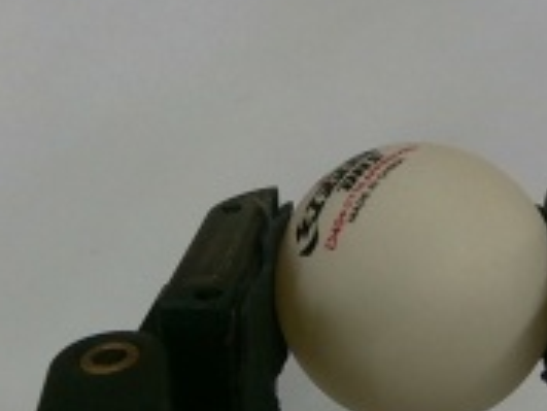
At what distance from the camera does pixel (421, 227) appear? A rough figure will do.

around 7 cm

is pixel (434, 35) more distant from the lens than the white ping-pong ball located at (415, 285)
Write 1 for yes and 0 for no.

1

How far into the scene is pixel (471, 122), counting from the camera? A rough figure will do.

around 27 cm

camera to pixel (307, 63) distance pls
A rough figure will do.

around 30 cm

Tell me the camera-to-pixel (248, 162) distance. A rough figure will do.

around 28 cm

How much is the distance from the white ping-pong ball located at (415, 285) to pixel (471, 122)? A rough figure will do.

around 21 cm

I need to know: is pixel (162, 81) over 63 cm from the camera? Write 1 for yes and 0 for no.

0

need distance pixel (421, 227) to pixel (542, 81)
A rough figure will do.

around 23 cm

